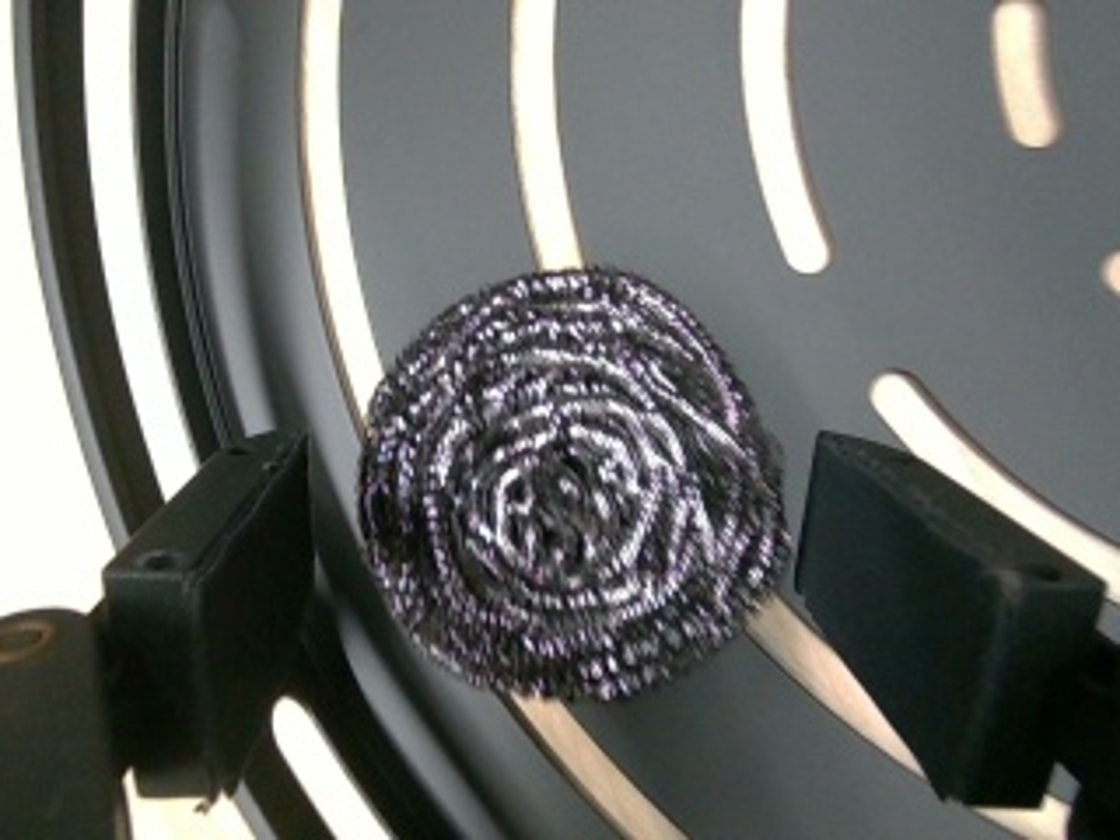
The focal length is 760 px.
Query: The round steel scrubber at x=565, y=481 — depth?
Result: about 9.4 centimeters
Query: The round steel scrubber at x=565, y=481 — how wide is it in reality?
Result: about 5.3 centimeters
